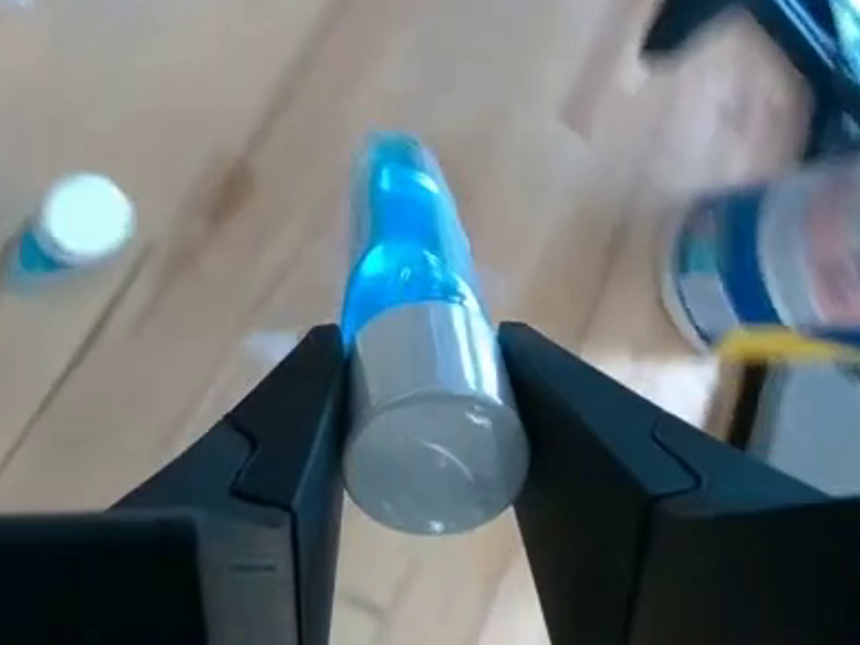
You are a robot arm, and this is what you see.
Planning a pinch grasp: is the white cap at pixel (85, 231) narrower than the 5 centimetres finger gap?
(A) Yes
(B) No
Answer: A
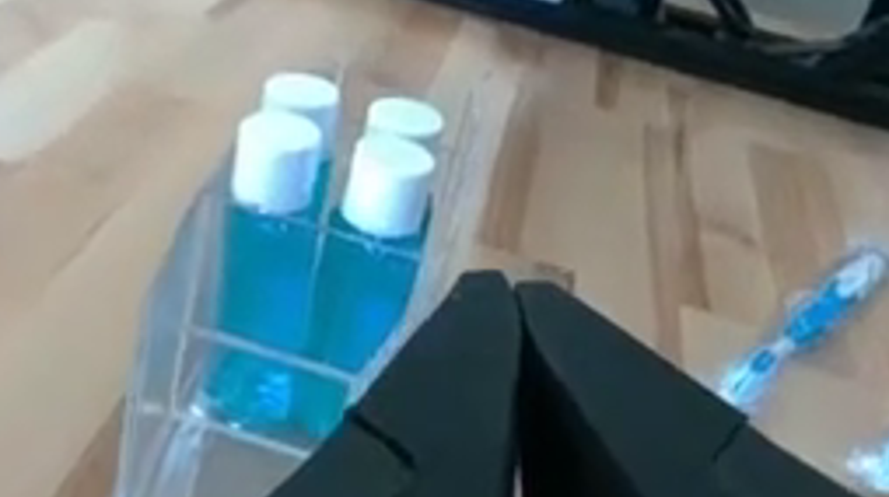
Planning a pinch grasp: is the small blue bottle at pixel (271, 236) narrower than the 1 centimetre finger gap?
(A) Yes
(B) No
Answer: B
